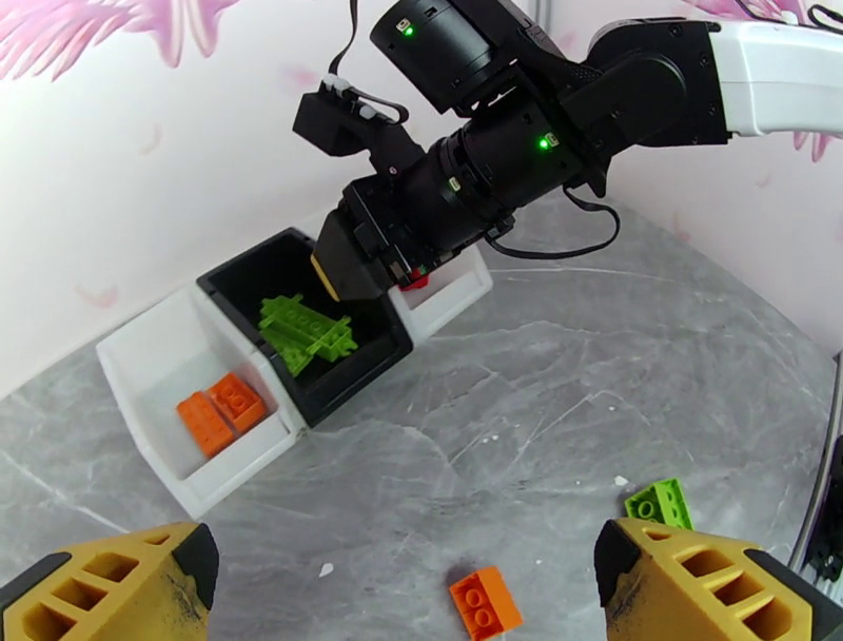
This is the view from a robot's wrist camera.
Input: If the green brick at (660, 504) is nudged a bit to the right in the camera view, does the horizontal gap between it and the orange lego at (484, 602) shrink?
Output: no
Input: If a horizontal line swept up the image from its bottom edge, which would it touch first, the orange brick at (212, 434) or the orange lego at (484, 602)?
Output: the orange lego
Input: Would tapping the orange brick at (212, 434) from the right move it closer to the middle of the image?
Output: no
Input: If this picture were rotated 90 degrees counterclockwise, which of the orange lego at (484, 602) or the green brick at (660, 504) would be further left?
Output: the green brick
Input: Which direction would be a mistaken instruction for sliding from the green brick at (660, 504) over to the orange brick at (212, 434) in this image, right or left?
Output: right
